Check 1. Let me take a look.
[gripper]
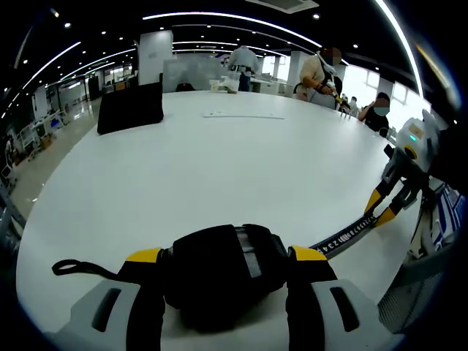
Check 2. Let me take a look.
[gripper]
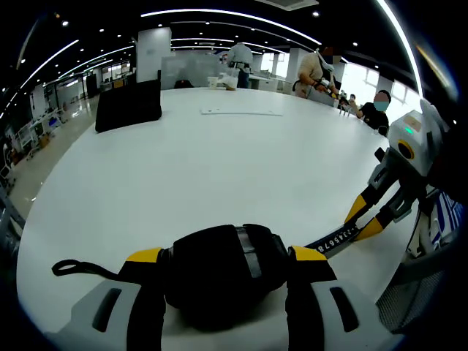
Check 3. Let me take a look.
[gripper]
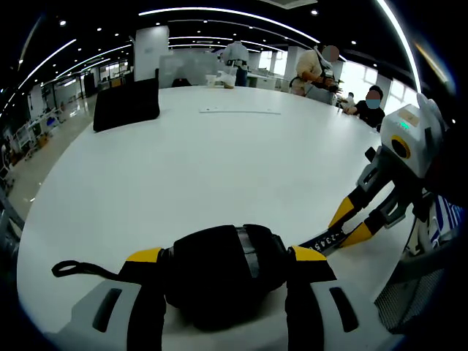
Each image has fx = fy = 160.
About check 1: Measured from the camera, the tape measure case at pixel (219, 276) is 6 cm away.
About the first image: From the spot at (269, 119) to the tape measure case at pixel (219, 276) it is 53 cm.
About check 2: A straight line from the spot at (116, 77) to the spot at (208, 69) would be 511 cm long.
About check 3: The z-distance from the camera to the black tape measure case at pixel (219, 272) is 7 cm.
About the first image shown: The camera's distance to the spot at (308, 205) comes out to 21 cm.
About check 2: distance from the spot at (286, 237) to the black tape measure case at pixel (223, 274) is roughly 13 cm
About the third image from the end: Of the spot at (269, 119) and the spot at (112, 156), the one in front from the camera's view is the spot at (112, 156).
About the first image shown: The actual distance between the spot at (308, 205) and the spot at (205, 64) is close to 116 cm.
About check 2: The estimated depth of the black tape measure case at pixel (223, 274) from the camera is 6 cm.
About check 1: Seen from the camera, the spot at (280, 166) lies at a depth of 28 cm.
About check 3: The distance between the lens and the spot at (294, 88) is 129 cm.
